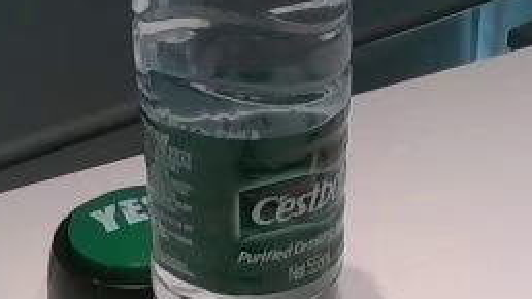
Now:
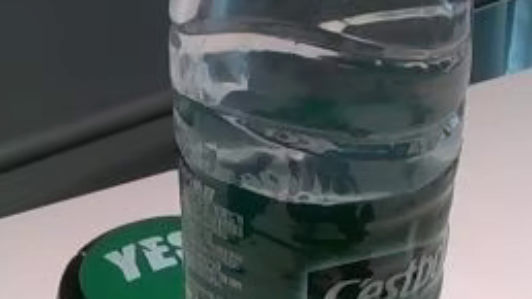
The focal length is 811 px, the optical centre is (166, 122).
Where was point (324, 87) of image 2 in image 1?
[243, 55]
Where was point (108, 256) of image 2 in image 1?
[92, 214]
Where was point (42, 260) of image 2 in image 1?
[36, 232]
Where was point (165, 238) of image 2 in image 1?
[139, 200]
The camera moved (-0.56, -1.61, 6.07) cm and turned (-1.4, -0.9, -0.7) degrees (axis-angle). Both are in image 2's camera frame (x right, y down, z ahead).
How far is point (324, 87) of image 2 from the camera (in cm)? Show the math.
Same point in image 1: (243, 55)
Lens distortion: small
With the camera's turn undone = (243, 55) rotated by (1.4, 0.9, 0.7) degrees = (257, 36)
Shift in x = 257 − 324 = -67 px
Pixels from centre = 257 − 166 = 91 px
Depth = (focal length × move right − pixels from centre × move ahead) / shift = (811 × (-0.56) − 91 × 6.07) / (-67) = (-454.16 − 552.37) / (-67) = -1006.53 / (-67) = 15.0 cm
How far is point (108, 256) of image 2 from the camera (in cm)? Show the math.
Same point in image 1: (92, 214)
Lens distortion: small
With the camera's turn undone = (92, 214) rotated by (1.4, 0.9, 0.7) degrees = (104, 193)
Shift in y = 193 − 256 = -63 px
Pixels from centre = 193 − 122 = 71 px
Depth = (focal length × move down − pixels from centre × move ahead) / shift = (811 × (-1.61) − 71 × 6.07) / (-63) = (-1305.71 − 430.97) / (-63) = -1736.68 / (-63) = 27.6 cm
